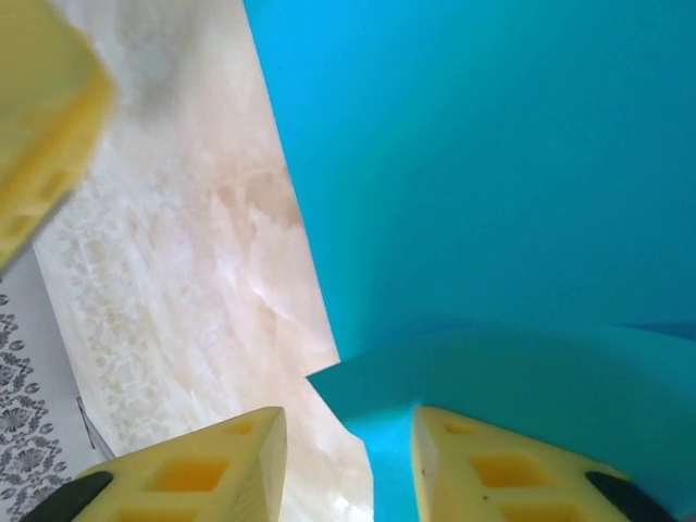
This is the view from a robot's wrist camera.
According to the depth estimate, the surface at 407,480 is 3.8 inches from the camera.
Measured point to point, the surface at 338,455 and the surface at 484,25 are 4.3 inches apart.
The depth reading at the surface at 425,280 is 3.1 inches.
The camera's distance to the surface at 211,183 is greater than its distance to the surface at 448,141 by 2.5 inches.
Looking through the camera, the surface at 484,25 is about 2.4 inches away.
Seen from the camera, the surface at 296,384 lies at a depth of 5.0 inches.
